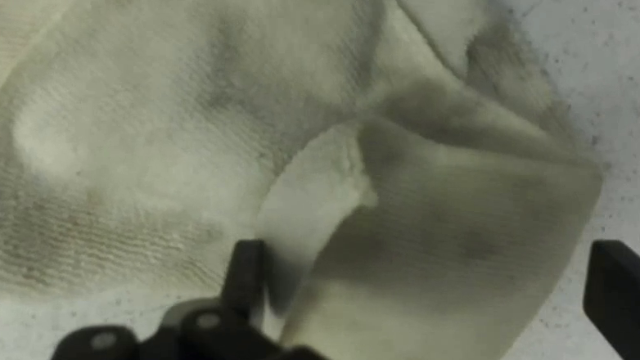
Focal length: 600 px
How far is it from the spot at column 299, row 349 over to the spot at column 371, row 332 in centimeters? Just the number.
9.3
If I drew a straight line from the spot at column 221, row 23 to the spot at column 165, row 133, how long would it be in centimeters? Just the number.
3.6
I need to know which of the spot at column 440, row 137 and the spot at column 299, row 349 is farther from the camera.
spot at column 440, row 137
